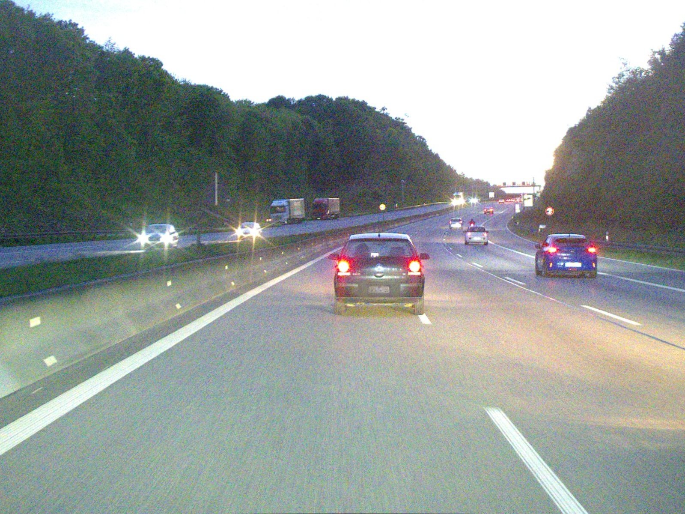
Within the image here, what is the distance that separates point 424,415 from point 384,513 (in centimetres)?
413

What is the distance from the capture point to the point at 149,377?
14.6m

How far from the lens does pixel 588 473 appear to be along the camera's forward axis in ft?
30.4

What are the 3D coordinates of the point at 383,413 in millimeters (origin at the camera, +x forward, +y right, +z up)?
(12117, 338, -1285)

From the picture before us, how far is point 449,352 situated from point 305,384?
13.2 ft

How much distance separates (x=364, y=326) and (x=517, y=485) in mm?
13827

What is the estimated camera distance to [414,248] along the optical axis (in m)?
24.1

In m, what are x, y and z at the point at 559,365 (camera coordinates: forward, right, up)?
(16.57, 2.46, -1.22)

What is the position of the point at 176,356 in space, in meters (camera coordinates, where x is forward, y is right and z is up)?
(17.10, -1.93, -1.15)

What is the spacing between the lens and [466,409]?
12.4 m

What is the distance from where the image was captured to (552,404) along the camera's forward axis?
42.5ft

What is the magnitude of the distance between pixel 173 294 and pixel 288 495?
16117mm

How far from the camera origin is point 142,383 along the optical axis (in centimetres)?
1413

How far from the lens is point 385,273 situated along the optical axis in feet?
78.3

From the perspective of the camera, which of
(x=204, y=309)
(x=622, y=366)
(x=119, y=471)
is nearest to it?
(x=119, y=471)

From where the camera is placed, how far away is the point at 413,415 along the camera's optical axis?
1197 cm

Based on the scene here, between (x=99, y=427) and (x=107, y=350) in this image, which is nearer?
(x=99, y=427)

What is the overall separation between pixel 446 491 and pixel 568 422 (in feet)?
10.8

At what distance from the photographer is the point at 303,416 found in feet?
39.0

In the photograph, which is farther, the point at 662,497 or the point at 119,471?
the point at 119,471

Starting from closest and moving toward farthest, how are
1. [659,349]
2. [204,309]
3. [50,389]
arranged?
[50,389]
[659,349]
[204,309]

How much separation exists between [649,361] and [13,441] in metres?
9.11

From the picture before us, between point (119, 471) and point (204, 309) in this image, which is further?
point (204, 309)
